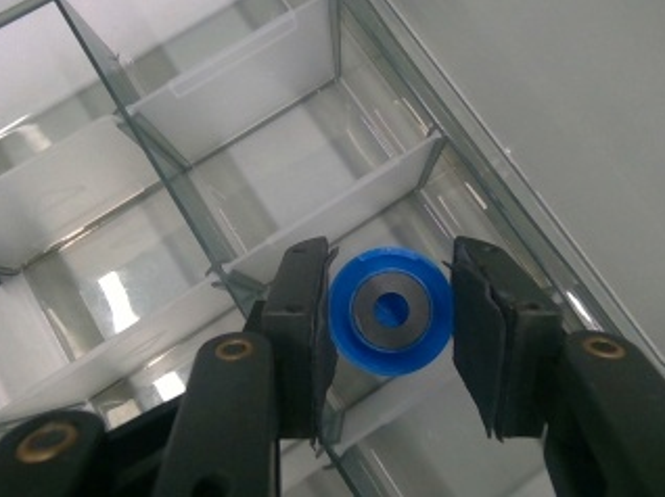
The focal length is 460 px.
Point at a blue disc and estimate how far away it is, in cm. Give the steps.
Location: (390, 291)
Endpoints: (391, 247), (391, 374)
Apparent span = 374 − 247 = 127 px
Actual span ≈ 2.6 cm
Distance = focal length × actual span / apparent span = 460 × 2.6 / 127 = 9.4 cm
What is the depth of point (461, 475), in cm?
13.8
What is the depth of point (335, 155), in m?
0.155
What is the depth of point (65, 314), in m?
0.146
